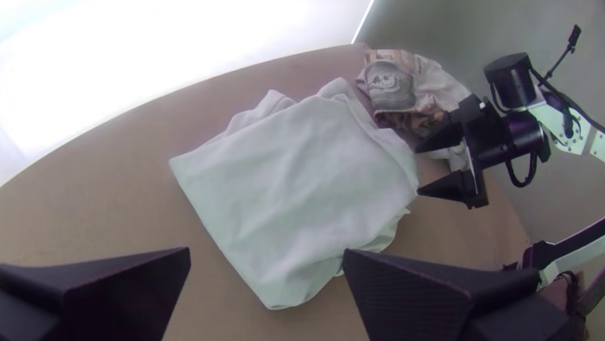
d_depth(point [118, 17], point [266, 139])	4.9cm
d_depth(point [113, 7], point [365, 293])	25.5cm
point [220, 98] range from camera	41.6cm
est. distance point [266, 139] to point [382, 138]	16.4cm
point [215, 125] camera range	38.4cm
